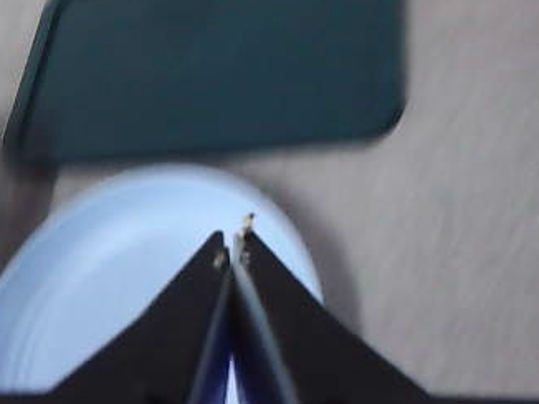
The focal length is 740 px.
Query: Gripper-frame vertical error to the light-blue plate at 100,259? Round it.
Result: 0.16 m down
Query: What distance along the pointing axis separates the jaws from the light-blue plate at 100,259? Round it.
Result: about 0.25 m
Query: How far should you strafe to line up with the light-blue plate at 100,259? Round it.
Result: 0.07 m left
